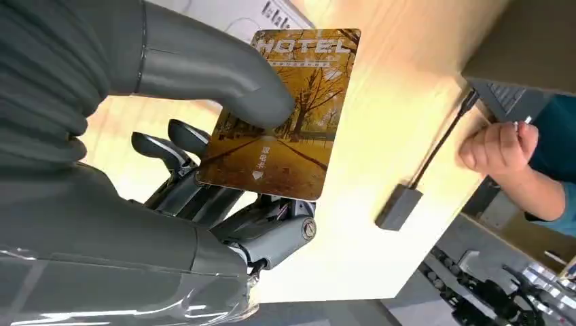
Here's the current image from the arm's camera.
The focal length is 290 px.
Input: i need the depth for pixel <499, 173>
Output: 45.1 cm.
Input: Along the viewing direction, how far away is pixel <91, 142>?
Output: 17.5 cm.
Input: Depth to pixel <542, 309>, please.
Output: 172.9 cm.
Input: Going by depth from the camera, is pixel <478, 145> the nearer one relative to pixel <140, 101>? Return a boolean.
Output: False
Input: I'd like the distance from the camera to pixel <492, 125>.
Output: 43.0 cm.
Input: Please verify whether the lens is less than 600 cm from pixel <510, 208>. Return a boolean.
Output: True
